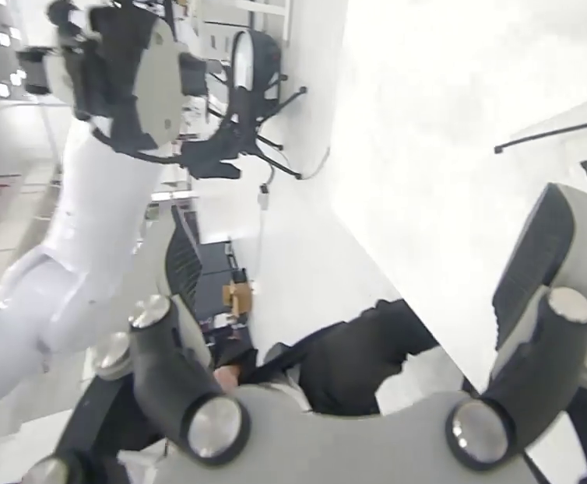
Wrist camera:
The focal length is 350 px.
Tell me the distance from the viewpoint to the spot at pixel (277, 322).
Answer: Approximately 384.4 cm.
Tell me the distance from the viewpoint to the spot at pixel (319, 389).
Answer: Approximately 95.1 cm.
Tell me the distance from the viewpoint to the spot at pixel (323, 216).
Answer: Approximately 238.0 cm.
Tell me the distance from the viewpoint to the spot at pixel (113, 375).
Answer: Approximately 8.9 cm.
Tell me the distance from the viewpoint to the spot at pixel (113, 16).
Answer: Approximately 14.6 cm.
